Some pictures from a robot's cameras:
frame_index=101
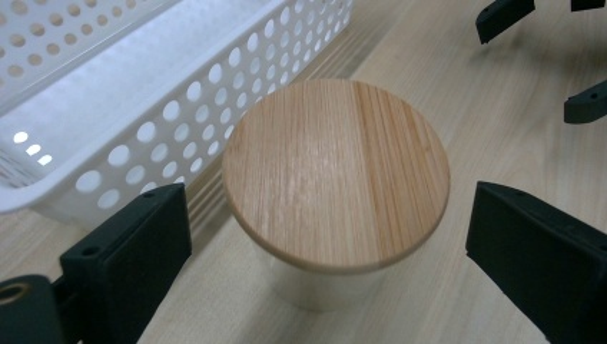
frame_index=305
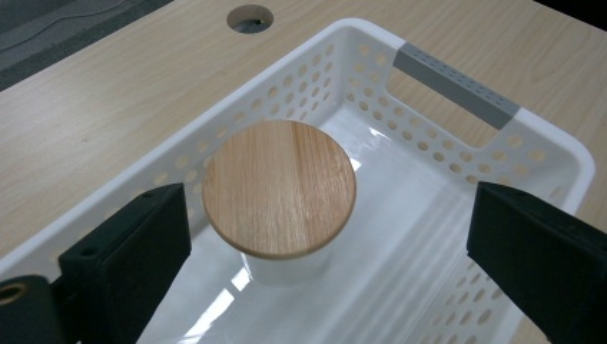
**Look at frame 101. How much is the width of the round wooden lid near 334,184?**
about 0.066 m

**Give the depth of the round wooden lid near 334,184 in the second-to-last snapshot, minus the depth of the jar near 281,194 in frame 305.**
-0.043 m

